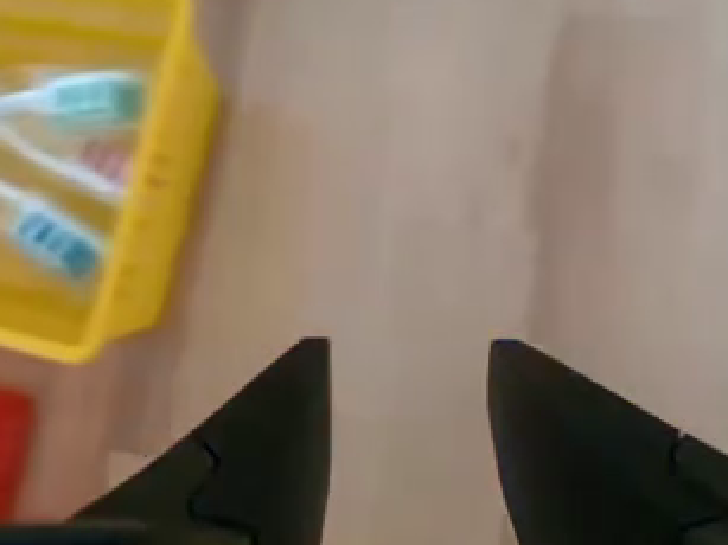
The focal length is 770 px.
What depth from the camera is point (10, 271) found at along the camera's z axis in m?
0.276

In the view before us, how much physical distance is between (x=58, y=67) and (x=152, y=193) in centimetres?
7.3

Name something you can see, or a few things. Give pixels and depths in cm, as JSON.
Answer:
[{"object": "yellow basket", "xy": [136, 204], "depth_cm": 21.4}]

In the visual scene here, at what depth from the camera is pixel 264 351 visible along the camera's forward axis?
258mm

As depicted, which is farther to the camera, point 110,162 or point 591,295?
point 110,162

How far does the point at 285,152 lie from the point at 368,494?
11.7cm

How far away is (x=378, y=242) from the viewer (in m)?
0.254

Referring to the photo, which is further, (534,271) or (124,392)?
(124,392)

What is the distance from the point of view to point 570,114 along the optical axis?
9.68 inches

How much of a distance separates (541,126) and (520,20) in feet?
0.125

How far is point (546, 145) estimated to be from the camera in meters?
0.246

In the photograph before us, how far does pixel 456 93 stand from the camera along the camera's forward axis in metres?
0.255

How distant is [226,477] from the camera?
0.222 feet

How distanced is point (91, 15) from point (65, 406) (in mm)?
135

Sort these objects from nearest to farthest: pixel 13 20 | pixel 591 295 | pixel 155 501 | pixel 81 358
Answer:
pixel 155 501, pixel 81 358, pixel 591 295, pixel 13 20

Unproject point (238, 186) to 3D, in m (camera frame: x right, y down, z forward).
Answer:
(-0.044, -0.031, 0.269)

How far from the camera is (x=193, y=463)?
0.070m

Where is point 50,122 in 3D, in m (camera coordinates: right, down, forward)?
(-0.103, -0.050, 0.247)
